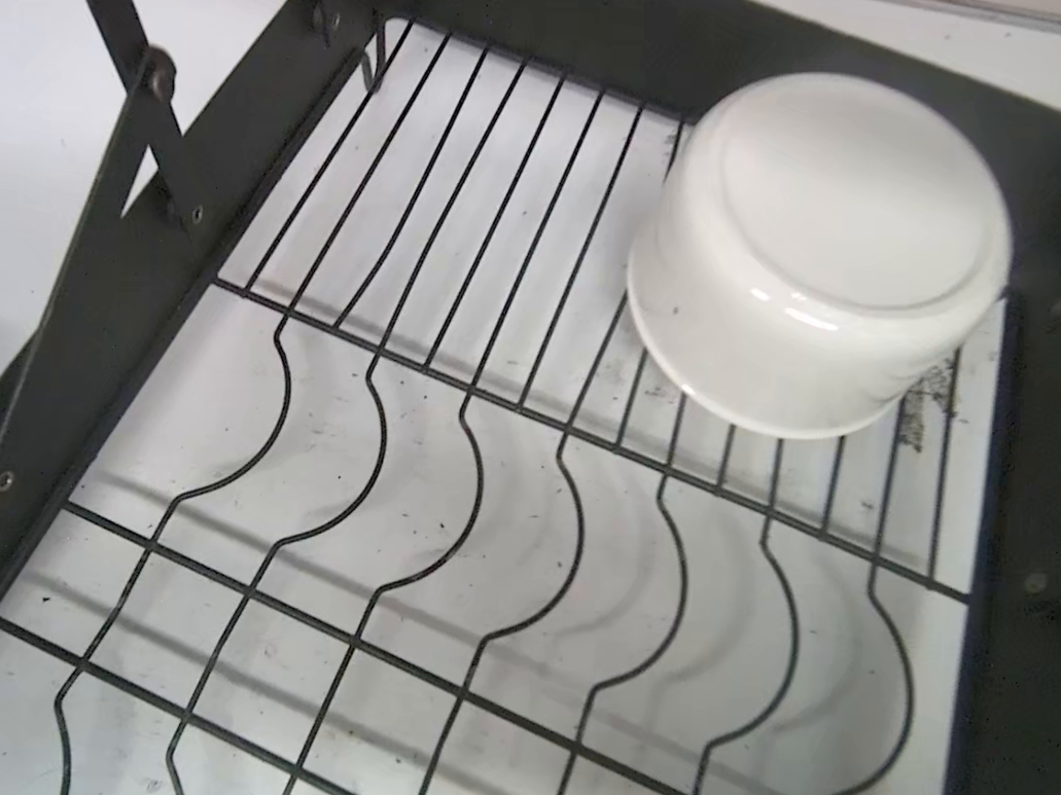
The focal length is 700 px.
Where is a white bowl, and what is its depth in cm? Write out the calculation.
Position in the image: (818, 249)
Opposite edges: (686, 142), (938, 366)
Apparent size = √((938 − 686)² + (366 − 142)²) = 337 px
Actual size ≈ 9.7 cm
Depth = focal length × actual size / apparent size = 700 × 9.7 / 337 = 20.1 cm
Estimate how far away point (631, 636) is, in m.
0.224
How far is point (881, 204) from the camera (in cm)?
20.8
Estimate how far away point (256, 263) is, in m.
0.275
